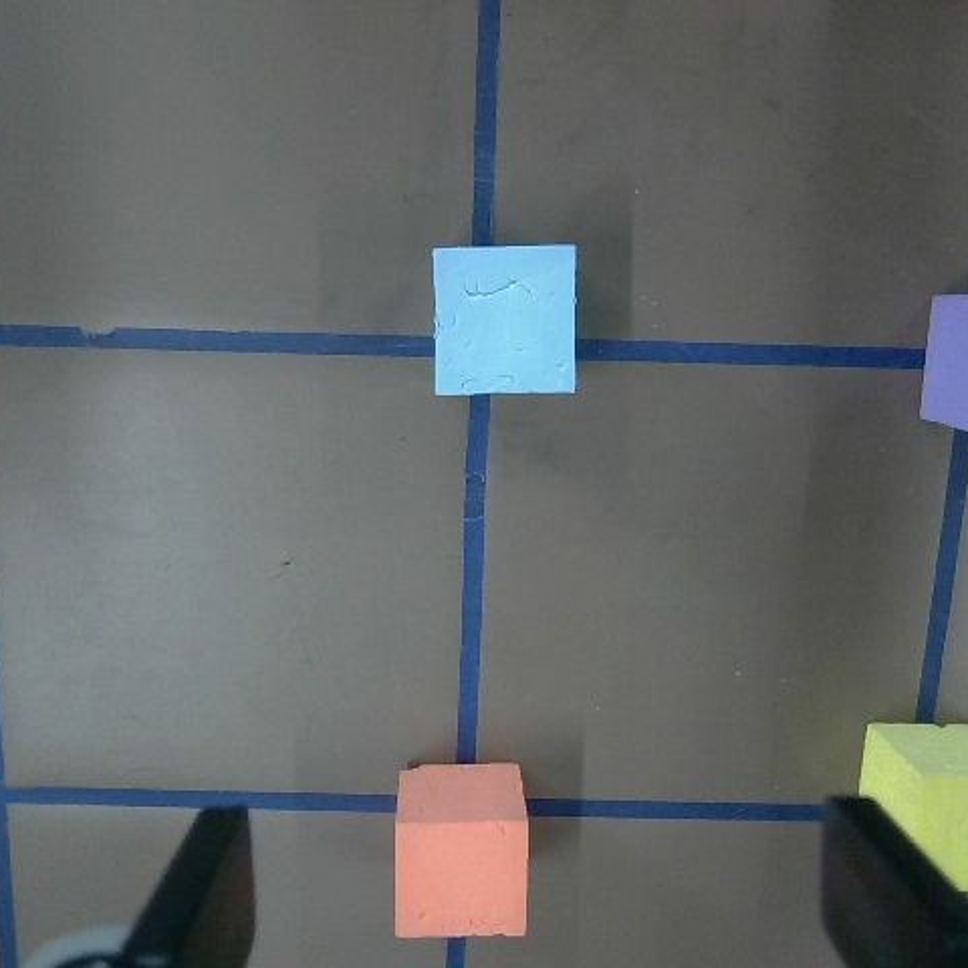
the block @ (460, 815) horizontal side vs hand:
left
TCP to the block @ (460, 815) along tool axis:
27 cm
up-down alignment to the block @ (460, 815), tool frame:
down 13 cm
